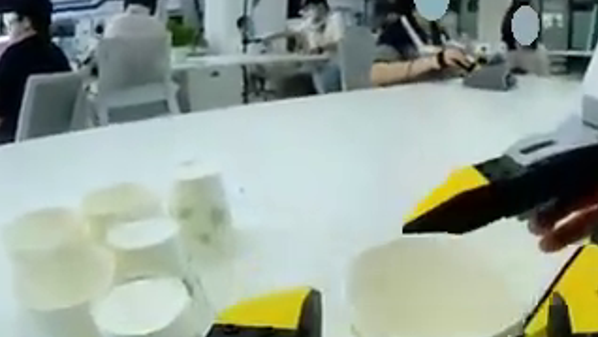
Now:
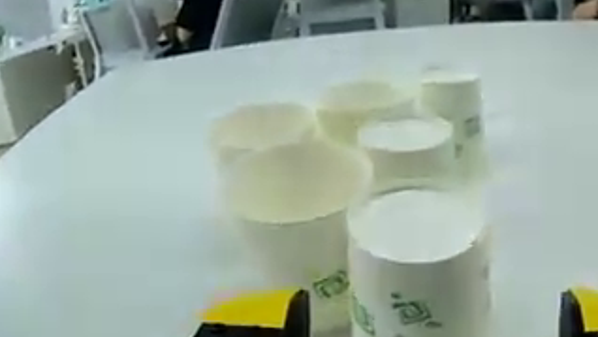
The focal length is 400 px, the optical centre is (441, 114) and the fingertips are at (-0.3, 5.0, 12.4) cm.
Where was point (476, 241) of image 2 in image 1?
[181, 317]
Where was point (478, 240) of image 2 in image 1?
[183, 315]
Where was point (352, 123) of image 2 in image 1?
[104, 224]
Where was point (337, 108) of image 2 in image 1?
[94, 211]
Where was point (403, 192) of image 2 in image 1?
[135, 283]
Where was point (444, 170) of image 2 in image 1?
[174, 260]
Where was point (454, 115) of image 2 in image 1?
[197, 208]
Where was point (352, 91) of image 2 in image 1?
[107, 195]
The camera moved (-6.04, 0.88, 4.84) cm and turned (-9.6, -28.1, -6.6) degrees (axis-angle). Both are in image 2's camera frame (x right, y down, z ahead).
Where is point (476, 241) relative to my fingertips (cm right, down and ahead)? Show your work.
Match in image 1: (181, 317)
Lens distortion: too large to triangulate
Depth ~ 13.5 cm
Right of the camera ~ 1.2 cm
Down from the camera ~ 4.5 cm
From the fingertips = (right, down, depth) - fingertips = (1.2, 4.5, 13.5) - (-0.3, 5.0, 12.4) = (1.5, -0.5, 1.1) cm
Between the fingers? maybe
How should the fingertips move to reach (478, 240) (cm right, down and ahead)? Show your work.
Match in image 1: (183, 315)
Lens distortion: too large to triangulate
Depth ~ 13.6 cm
Right of the camera = (x - centre x) * depth / focal length = (478 - 441) * 13.6 / 400 = 1.3 cm
Down from the camera = (y - centre y) * depth / focal length = (240 - 114) * 13.6 / 400 = 4.3 cm
From the fingertips = (right, down, depth) - fingertips = (1.3, 4.3, 13.6) - (-0.3, 5.0, 12.4) = (1.6, -0.7, 1.2) cm
Between the fingers? maybe
